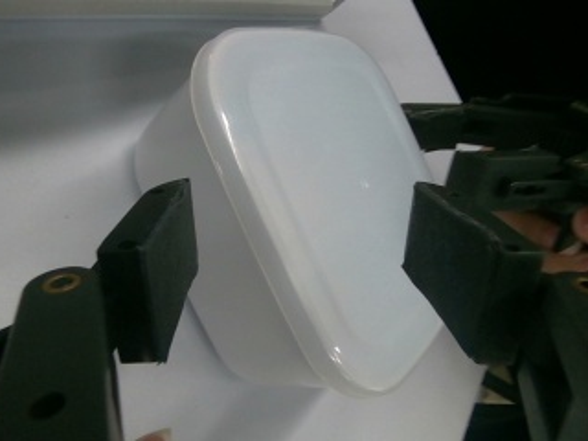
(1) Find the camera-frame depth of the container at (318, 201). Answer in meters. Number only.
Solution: 0.130
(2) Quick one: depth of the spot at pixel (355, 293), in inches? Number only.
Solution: 5.1
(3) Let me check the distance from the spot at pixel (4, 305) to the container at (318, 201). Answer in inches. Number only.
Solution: 3.9
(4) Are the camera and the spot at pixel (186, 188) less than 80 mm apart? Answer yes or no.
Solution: no
